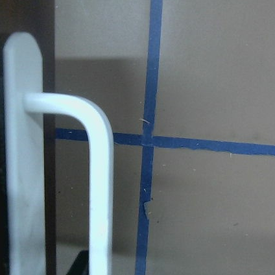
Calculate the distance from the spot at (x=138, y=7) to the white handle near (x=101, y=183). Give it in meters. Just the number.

0.174

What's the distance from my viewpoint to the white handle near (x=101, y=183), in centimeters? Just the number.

13.4

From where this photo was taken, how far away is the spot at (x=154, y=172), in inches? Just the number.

10.3

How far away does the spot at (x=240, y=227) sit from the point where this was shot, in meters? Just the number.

0.254

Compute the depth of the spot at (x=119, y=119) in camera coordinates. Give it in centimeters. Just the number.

26.3

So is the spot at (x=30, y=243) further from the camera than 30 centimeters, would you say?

no

